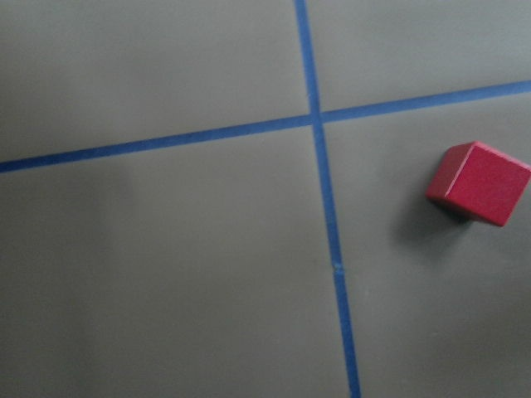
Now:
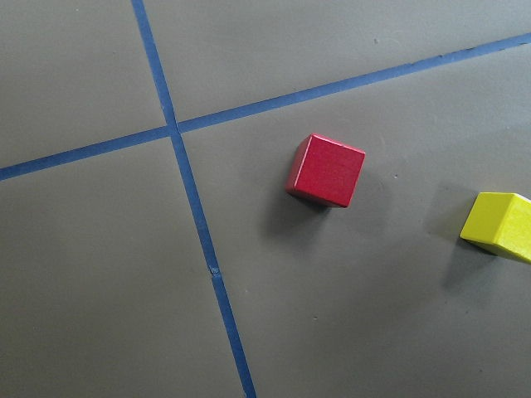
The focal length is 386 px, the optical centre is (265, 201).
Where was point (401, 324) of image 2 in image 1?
out of view
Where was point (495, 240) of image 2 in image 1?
out of view
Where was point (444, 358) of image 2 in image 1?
out of view
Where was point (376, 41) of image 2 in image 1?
out of view
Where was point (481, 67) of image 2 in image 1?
out of view
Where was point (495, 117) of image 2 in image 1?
out of view
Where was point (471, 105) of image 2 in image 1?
out of view
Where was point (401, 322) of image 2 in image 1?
out of view
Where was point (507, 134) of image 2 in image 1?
out of view
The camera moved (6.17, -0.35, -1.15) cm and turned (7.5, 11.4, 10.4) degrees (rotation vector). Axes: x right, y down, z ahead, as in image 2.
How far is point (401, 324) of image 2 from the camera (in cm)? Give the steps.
Same point in image 1: out of view, so can't triangulate
Estimated depth: about 36.7 cm
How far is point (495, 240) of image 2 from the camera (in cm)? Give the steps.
Same point in image 1: out of view, so can't triangulate
Estimated depth: about 32.7 cm
